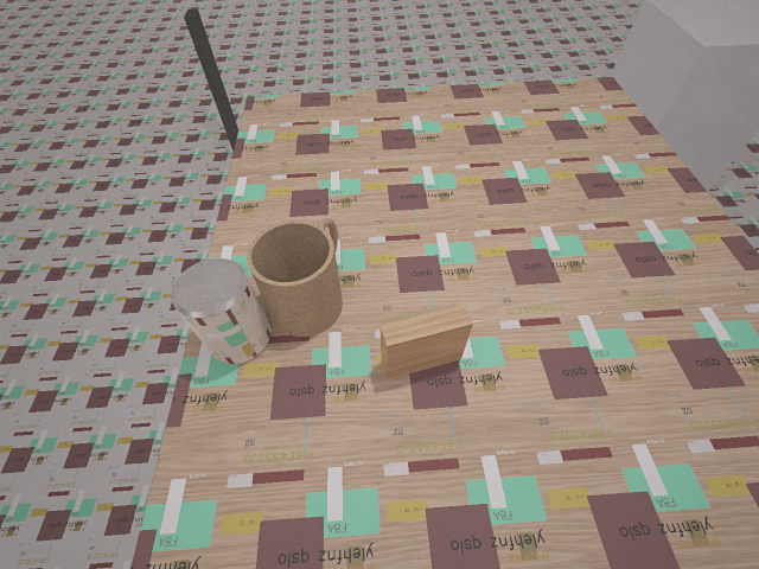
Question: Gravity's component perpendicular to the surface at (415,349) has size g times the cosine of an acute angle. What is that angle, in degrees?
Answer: about 90 degrees

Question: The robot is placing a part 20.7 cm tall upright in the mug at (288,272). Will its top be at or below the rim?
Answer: no

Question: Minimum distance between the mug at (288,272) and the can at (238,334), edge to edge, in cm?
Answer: about 0.5 cm

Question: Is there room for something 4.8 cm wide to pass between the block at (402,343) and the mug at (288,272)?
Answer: yes

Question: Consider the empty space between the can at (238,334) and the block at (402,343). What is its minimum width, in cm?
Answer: about 13.7 cm

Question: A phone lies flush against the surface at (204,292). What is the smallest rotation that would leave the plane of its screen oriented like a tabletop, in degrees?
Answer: about 0 degrees

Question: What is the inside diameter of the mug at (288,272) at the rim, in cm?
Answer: about 8.3 cm

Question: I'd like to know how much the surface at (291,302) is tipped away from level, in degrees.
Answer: about 89 degrees

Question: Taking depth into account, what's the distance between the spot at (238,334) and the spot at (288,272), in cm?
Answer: about 11.8 cm

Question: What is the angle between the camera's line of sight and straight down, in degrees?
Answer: about 36 degrees

